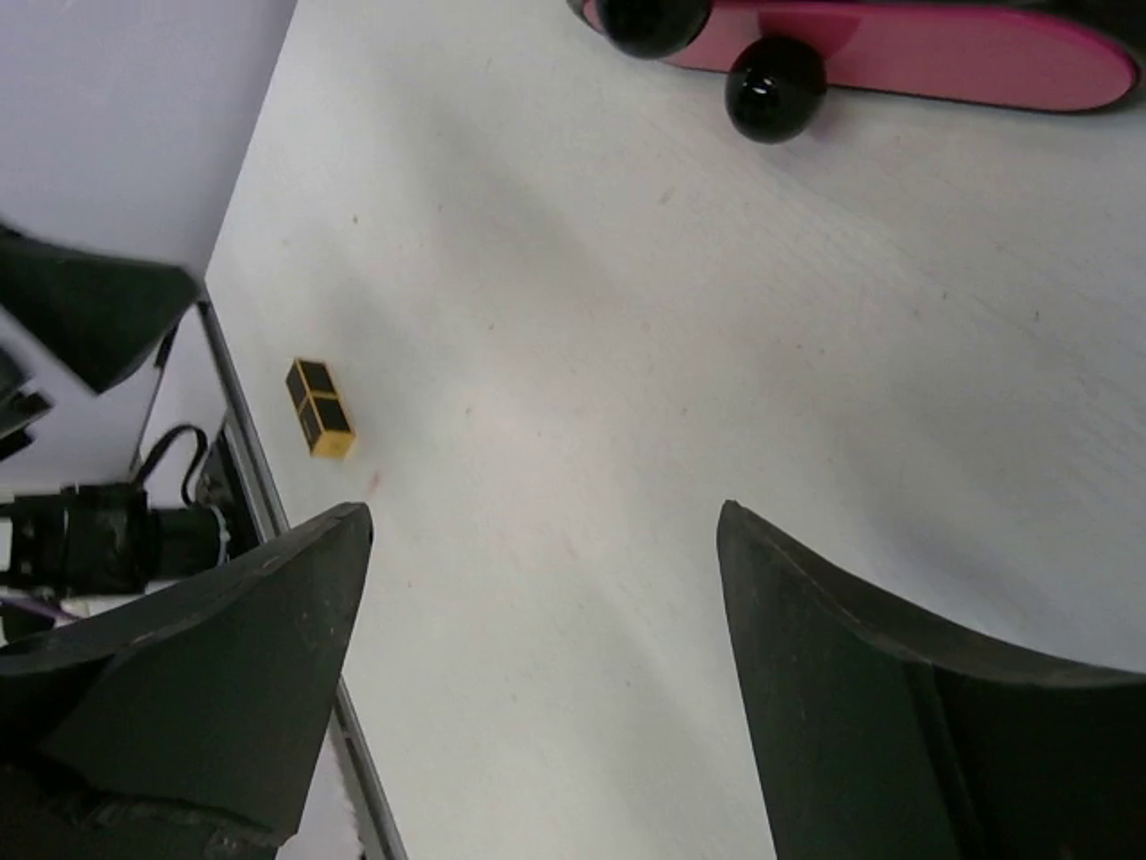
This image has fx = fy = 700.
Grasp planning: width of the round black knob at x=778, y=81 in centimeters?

2.9

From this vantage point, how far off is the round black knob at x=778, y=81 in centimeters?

20.6

